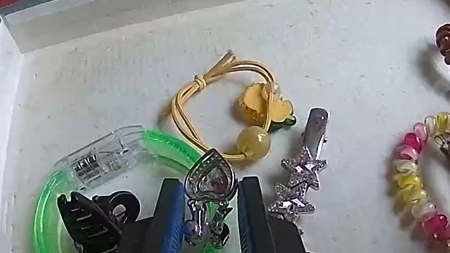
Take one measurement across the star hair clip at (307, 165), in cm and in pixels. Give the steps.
True span ~ 1.5 cm
Edge pixels: (285, 158), (322, 170)
Apparent span = sqrt((322 - 285)**2 + (170 - 158)**2) = 39 px
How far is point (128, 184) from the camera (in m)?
0.15
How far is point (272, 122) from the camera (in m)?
0.16
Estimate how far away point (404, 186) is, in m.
0.13
